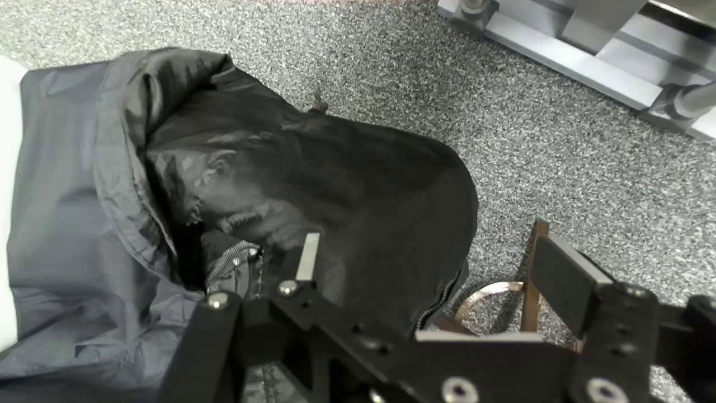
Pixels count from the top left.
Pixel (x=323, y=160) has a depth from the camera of 298 mm.
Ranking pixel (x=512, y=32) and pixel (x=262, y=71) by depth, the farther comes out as pixel (x=262, y=71).
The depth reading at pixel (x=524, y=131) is 886 mm.
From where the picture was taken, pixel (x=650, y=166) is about 815 mm away.
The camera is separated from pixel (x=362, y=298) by 262 mm.
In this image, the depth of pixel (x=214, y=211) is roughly 273 mm.
